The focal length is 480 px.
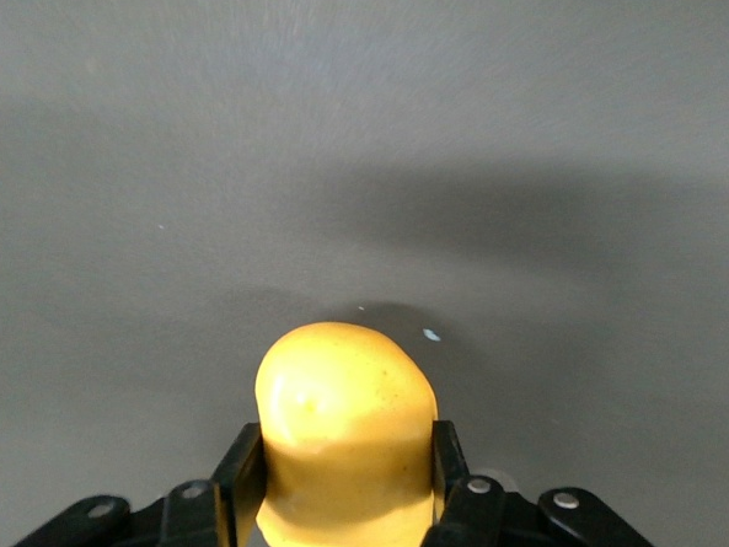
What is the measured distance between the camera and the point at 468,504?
106 millimetres

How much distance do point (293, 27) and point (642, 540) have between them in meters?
0.17

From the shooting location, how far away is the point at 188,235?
0.624ft

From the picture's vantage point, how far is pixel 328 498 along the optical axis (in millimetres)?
137

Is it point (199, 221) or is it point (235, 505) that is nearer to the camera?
point (235, 505)

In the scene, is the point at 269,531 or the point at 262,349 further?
the point at 262,349

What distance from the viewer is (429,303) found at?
0.19 metres

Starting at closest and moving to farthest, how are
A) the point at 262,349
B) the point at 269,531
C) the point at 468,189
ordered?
the point at 269,531, the point at 468,189, the point at 262,349

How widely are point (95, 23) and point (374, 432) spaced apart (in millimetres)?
166

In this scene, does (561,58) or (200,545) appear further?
(561,58)

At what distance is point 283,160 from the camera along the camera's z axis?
0.18m

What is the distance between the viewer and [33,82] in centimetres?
17.9

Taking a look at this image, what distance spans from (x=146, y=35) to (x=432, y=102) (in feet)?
0.33

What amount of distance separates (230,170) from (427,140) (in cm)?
7.3

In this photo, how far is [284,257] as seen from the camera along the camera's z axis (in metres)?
0.19

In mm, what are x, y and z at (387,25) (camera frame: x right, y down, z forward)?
(8, -81, 158)

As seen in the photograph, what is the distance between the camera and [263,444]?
0.15 m

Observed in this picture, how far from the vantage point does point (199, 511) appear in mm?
106

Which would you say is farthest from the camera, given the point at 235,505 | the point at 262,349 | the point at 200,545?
the point at 262,349

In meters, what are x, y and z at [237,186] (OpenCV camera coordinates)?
(-0.047, -0.033, 0.181)

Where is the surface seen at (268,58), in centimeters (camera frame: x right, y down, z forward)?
(-3.3, -7.4, 16.6)

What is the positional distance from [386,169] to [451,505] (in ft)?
0.37

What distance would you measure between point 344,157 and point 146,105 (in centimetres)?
7.4
